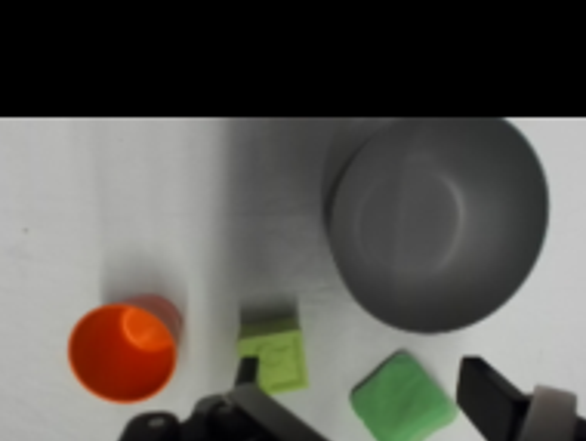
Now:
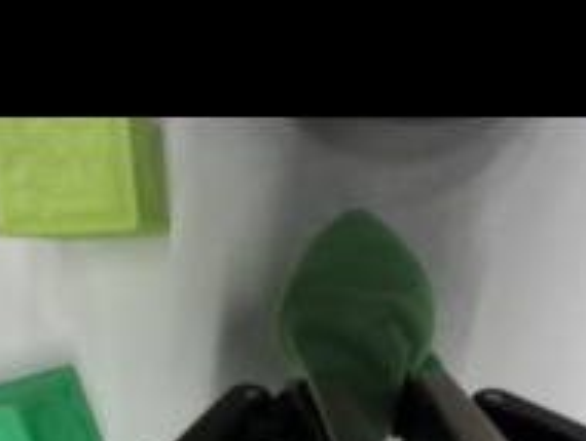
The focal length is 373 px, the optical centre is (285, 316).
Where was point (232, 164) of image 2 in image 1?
[331, 328]
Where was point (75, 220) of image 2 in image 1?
[281, 386]
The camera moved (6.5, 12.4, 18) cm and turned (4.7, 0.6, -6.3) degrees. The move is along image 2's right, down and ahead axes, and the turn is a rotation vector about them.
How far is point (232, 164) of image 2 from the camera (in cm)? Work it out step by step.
In image 1: (331, 328)
Lens distortion: small
Without the rotation = (331, 328) rotated by (-4.7, -0.6, 6.3) degrees = (324, 363)
Disparity in y = 363 - 164 = 199 px
Pixels from centre = 363 - 316 = 47 px
Depth = (focal length * move down - pixels from centre * move ahead) / disparity = (373 * 12.4 - 47 * 18) / 199 = (4625.2 - 846) / 199 = 3779.2 / 199 = 19.0 cm
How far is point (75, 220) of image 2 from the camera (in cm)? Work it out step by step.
In image 1: (281, 386)
Lens distortion: small
Without the rotation = (281, 386) rotated by (-4.7, -0.6, 6.3) degrees = (267, 417)
Disparity in y = 417 - 220 = 197 px
Pixels from centre = 417 - 316 = 101 px
Depth = (focal length * move down - pixels from centre * move ahead) / disparity = (373 * 12.4 - 101 * 18) / 197 = (4625.2 - 1818) / 197 = 2807.2 / 197 = 14.2 cm
